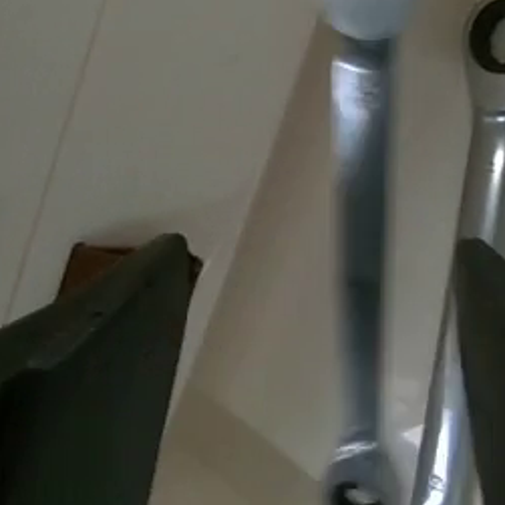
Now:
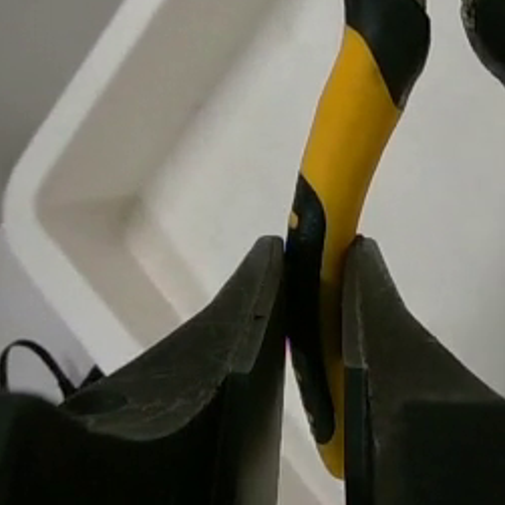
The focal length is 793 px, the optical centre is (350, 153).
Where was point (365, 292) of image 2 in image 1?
on the gripper
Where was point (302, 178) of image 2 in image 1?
moved
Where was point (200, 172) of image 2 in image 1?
out of view
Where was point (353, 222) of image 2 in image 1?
moved
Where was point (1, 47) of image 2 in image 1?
out of view
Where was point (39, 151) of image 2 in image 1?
out of view
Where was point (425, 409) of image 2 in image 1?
on the gripper
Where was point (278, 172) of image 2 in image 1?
out of view
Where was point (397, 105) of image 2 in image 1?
moved
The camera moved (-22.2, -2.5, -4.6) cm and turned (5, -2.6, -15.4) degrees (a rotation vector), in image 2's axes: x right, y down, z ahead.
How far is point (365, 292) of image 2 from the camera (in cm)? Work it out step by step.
In image 1: it moves with the camera, so can't triangulate
Depth ~ 11.0 cm
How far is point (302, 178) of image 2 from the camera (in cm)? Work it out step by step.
In image 1: it moved, so can't triangulate
Depth ~ 13.4 cm
